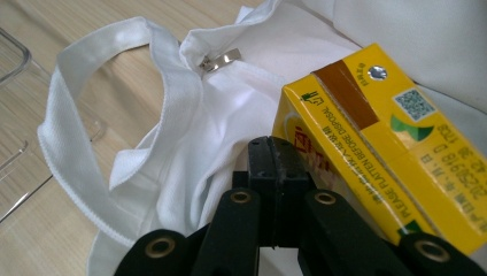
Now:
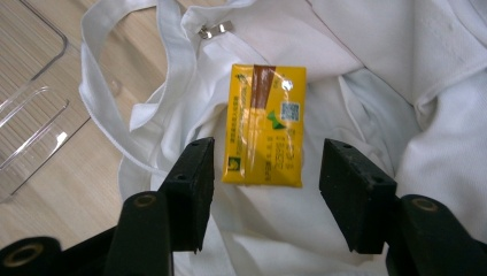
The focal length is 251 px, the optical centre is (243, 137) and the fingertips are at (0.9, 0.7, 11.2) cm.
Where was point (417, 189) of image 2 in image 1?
out of view
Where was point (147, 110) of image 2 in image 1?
[136, 158]
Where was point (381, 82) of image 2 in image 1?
[441, 97]
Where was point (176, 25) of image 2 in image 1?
[173, 56]
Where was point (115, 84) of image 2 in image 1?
[98, 125]
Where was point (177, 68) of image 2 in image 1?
[178, 95]
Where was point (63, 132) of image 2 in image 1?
[18, 188]
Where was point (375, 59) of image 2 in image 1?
[428, 67]
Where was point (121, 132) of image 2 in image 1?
[96, 191]
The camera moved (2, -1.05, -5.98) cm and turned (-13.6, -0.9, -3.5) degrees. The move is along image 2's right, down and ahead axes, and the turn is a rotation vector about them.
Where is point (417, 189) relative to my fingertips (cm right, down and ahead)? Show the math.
In image 1: out of view, so can't triangulate
Estimated depth: about 14.6 cm
Right of the camera: about 10.3 cm
Down from the camera: about 3.0 cm
From the fingertips = (right, down, depth) - fingertips = (10.3, 3.0, 14.6) - (0.9, 0.7, 11.2) = (9.4, 2.3, 3.4) cm
Between the fingers? no
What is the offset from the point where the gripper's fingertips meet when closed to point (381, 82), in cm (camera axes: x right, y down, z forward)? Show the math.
In image 1: (441, 97)
Lens distortion: small
Corrected for the turn = (441, 97) rotated by (13.6, 0.9, 3.5) degrees = (465, 45)
Parallax in x = 465 - 381 = 84 px
Pixels from centre = 465 - 243 = 222 px
Depth = (focal length * move right - pixels from centre * move ahead) / parallax = (251 * 2 - 222 * (-5.98)) / 84 = (502 - (-1327.56)) / 84 = 1829.56 / 84 = 21.8 cm
Right of the camera: about 12.2 cm
Down from the camera: about -4.9 cm
From the fingertips = (right, down, depth) - fingertips = (12.2, -4.9, 21.8) - (0.9, 0.7, 11.2) = (11.3, -5.6, 10.6) cm
Between the fingers? no
